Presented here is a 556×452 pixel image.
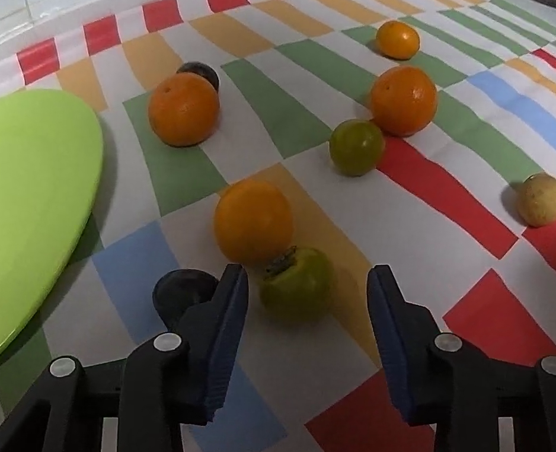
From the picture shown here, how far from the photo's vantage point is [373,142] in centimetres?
16.9

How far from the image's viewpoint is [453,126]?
0.676 ft

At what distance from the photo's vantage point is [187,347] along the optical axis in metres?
0.08

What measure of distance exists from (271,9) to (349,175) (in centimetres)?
24.6

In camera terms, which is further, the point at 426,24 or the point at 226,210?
the point at 426,24

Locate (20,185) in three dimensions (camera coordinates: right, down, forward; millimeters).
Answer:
(-155, -18, 178)

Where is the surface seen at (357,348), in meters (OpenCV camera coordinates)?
(0.029, 0.047, 0.130)

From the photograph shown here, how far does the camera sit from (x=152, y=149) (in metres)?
0.20

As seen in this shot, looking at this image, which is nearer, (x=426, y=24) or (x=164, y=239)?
(x=164, y=239)

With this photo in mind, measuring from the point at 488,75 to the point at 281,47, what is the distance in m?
0.18

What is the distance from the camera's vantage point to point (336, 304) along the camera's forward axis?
0.14 meters

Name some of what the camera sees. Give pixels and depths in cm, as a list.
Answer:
- striped cloth [489, 313]: 13.3 cm
- orange [253, 221]: 13.7 cm
- calyx-topped green fruit [297, 283]: 12.3 cm
- dark plum [184, 292]: 12.4 cm

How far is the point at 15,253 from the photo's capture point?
15.1 cm

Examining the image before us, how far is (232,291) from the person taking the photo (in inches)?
4.03

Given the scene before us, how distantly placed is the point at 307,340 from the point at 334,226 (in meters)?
0.06

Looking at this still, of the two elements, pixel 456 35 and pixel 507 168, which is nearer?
pixel 507 168

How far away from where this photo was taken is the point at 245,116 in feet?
0.70

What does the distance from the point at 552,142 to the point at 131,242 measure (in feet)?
0.88
